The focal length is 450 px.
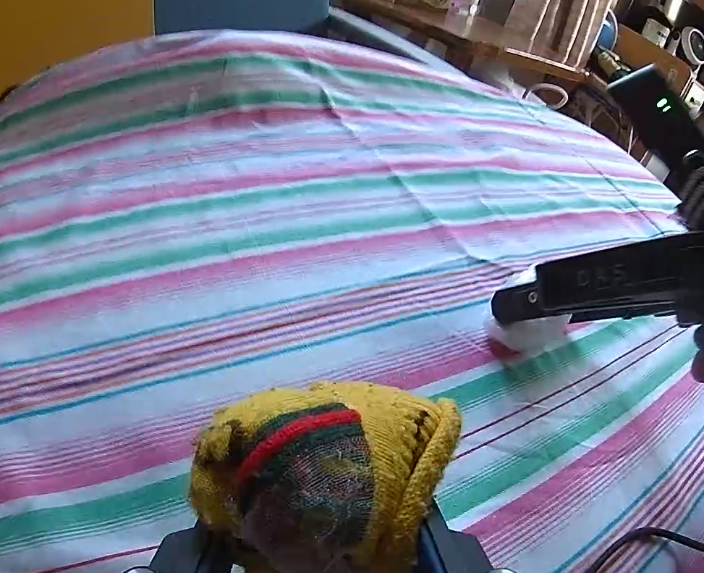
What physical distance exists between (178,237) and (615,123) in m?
1.990

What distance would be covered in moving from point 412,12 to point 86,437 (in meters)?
1.114

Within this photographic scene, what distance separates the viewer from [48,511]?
124mm

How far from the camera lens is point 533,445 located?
19.7 centimetres

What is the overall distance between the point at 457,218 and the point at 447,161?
3.46 inches

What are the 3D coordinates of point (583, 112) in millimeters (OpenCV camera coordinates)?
(919, -736, 1522)

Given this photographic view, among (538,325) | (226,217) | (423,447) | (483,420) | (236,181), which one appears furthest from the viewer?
(236,181)

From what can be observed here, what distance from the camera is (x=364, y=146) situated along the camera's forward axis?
1.229ft

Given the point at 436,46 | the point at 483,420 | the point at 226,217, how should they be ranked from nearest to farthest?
the point at 483,420 < the point at 226,217 < the point at 436,46

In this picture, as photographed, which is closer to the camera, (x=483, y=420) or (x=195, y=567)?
(x=195, y=567)

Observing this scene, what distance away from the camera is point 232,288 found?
229 millimetres

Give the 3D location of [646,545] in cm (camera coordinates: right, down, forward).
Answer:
(15.7, 12.1, 16.4)

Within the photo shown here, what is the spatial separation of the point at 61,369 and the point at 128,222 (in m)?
0.112

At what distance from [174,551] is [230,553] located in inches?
0.54

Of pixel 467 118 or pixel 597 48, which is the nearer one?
pixel 467 118

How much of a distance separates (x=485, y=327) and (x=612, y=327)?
11.2 centimetres

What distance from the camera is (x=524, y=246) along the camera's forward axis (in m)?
0.322

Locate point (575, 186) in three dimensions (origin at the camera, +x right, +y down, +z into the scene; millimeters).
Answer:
(244, -119, 440)

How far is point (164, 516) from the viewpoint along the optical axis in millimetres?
138

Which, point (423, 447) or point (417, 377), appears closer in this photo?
point (423, 447)

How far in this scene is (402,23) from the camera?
923mm

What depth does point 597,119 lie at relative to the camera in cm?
163.3

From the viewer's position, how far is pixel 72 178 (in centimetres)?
27.6
